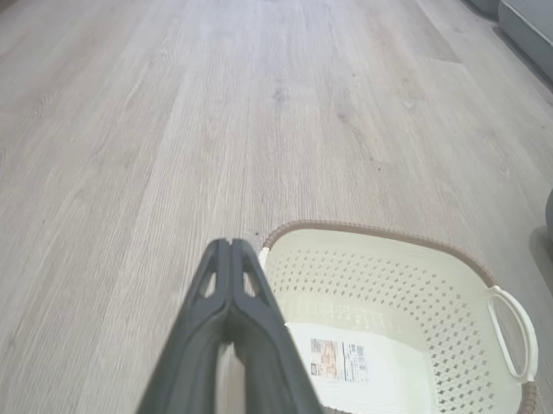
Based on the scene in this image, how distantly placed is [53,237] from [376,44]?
1.24 metres

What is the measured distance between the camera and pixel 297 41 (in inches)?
49.25

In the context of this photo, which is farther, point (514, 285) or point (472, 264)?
point (514, 285)

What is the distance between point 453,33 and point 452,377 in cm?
150.1

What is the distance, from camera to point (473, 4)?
1.86 metres

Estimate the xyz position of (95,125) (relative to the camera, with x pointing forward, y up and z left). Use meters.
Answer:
(0.776, 0.183, 0.408)

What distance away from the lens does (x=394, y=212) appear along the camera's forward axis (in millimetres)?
769

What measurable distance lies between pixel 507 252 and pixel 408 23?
117.4 cm

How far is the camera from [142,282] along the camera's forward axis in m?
0.56

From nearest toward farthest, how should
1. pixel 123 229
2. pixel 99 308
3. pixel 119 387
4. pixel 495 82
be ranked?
pixel 119 387 → pixel 99 308 → pixel 123 229 → pixel 495 82

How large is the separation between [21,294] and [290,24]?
1240 mm

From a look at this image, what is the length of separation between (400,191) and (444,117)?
0.39 metres

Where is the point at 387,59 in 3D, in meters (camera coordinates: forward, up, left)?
(1.267, 0.502, -0.372)

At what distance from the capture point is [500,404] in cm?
40.7

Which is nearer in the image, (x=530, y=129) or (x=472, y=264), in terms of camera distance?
(x=472, y=264)

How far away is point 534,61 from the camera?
141.1 centimetres

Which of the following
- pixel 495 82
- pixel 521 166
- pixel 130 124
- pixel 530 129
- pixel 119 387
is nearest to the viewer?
pixel 119 387

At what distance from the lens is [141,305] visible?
0.53 meters

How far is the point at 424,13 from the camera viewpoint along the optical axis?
65.82 inches

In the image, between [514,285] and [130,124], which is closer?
[514,285]

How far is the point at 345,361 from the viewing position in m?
0.53

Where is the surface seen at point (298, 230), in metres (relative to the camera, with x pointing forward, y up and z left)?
(0.484, -0.031, -0.026)

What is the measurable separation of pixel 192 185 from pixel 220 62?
0.52m
